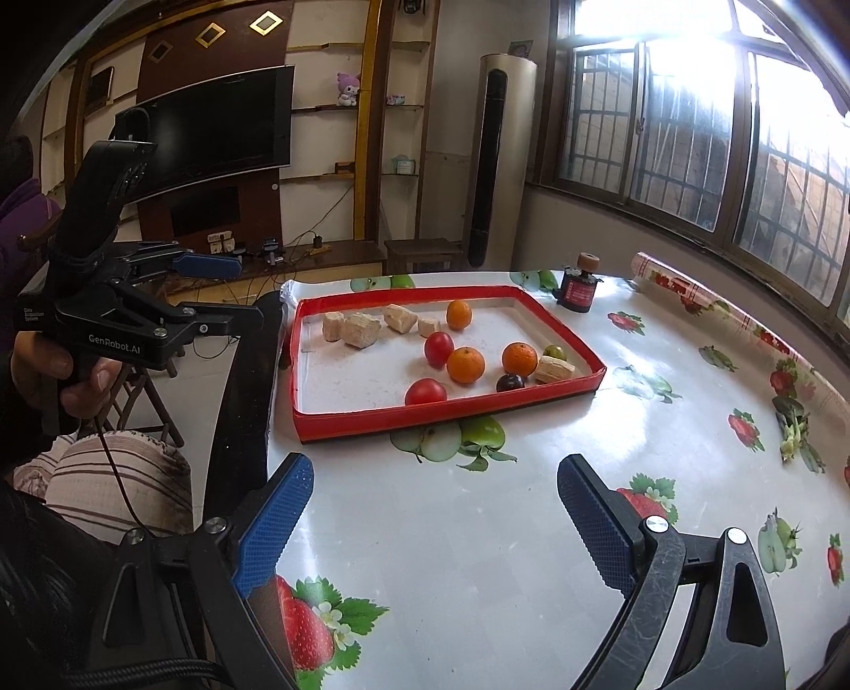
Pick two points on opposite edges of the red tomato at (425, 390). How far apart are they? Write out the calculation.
Real span ≈ 3.0 cm
Opposite edges: (406, 393), (444, 388)
Apparent span = √((444 − 406)² + (393 − 388)²) = 38 px
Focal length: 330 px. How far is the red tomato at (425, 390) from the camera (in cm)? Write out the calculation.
Depth = focal length × real span / apparent span = 330 × 3.0 / 38 = 26.1 cm
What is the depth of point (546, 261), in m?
2.001
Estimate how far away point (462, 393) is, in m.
0.298
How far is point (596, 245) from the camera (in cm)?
158.2
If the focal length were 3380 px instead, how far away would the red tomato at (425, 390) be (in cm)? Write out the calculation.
Depth = focal length × real span / apparent span = 3380 × 3.0 / 38 = 266.8 cm
